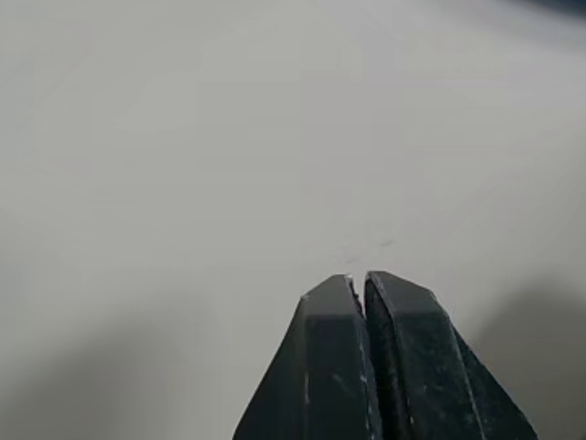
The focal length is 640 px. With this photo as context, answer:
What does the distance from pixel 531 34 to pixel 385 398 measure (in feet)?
0.70

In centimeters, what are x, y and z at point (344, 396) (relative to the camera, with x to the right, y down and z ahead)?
(0.5, 1.8, 6.6)

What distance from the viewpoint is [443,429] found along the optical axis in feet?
0.20

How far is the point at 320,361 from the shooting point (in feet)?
0.23

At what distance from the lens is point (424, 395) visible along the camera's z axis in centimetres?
6.6

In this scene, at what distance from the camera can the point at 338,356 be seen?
0.235 ft

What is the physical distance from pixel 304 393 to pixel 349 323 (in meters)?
0.01

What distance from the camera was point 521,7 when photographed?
253 mm

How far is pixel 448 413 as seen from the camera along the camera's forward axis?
0.210 feet

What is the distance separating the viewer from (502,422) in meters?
0.07

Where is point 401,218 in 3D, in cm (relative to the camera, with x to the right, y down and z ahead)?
(3.2, 0.0, 19.0)

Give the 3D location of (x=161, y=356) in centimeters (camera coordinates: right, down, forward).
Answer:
(-3.2, 3.3, 15.5)

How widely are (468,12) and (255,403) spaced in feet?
0.71

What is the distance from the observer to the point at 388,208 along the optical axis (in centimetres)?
19.2

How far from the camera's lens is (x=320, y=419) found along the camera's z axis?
6.3 centimetres
